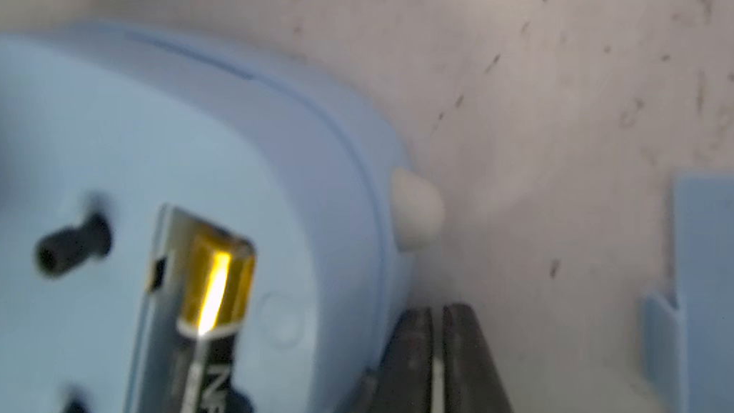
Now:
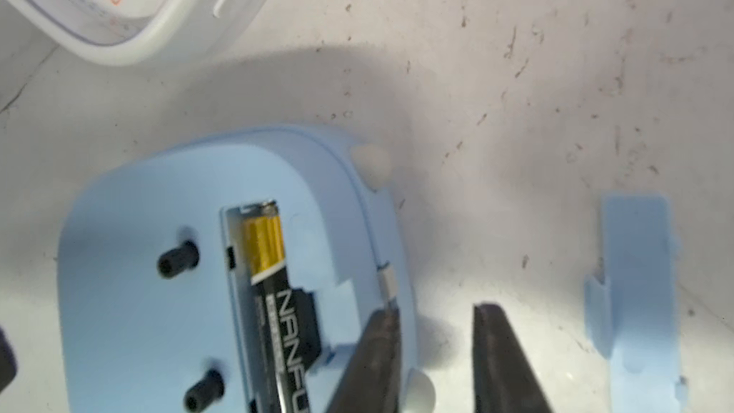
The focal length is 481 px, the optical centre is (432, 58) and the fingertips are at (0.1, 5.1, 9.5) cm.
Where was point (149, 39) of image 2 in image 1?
out of view
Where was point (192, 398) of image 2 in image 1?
out of view
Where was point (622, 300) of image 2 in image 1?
[702, 329]
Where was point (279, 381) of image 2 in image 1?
out of view
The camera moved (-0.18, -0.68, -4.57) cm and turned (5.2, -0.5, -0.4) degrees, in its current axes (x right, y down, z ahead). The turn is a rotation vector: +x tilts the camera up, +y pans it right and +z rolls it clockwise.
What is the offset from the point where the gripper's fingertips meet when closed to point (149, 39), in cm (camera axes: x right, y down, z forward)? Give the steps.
Match in image 1: out of view, so can't triangulate
Depth ~ 12.9 cm
Right of the camera = (x - centre x) * depth / focal length = (149 - 432) * 12.9 / 481 = -7.6 cm
Down from the camera = (y - centre y) * depth / focal length = (39 - 58) * 12.9 / 481 = -0.5 cm
Offset = (right, down, depth) - fingertips = (-7.6, -0.5, 12.9) - (0.1, 5.1, 9.5) = (-7.7, -5.6, 3.4) cm
Would the fingertips close on that exact spot? no
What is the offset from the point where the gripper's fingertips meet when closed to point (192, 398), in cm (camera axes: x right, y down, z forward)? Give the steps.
Match in image 1: out of view, so can't triangulate
Depth ~ 11.5 cm
Right of the camera ~ -5.8 cm
Down from the camera ~ 7.6 cm
Offset = (right, down, depth) - fingertips = (-5.8, 7.6, 11.5) - (0.1, 5.1, 9.5) = (-5.9, 2.5, 2.0) cm
Would the fingertips close on that exact spot? no
